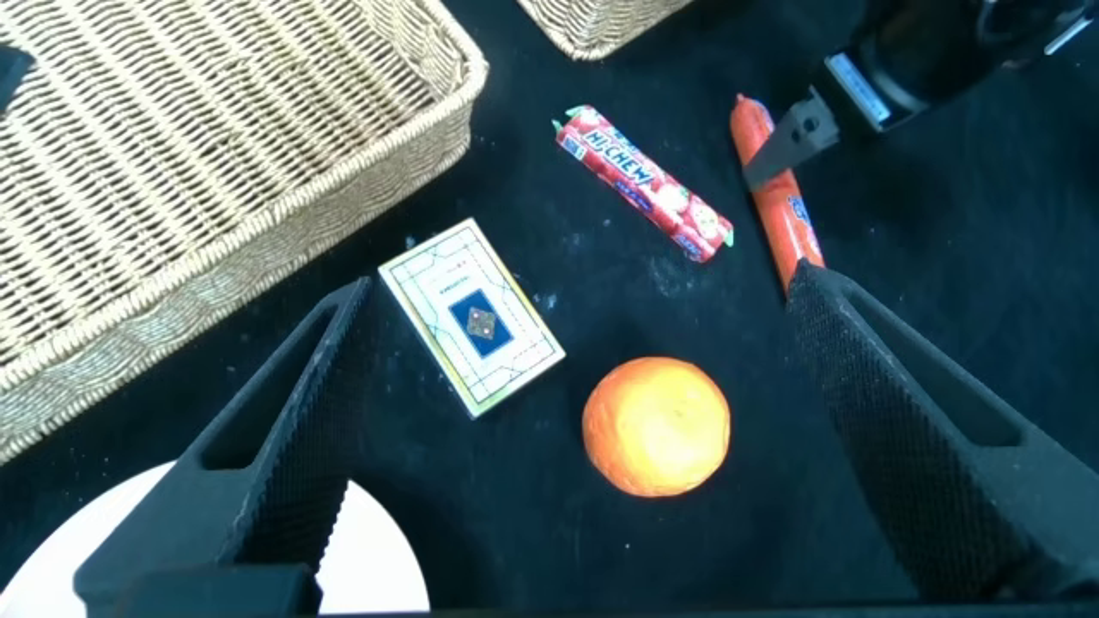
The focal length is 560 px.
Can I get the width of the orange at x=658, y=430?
Roughly 7.0 cm.
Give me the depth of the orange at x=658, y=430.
Roughly 25.2 cm.
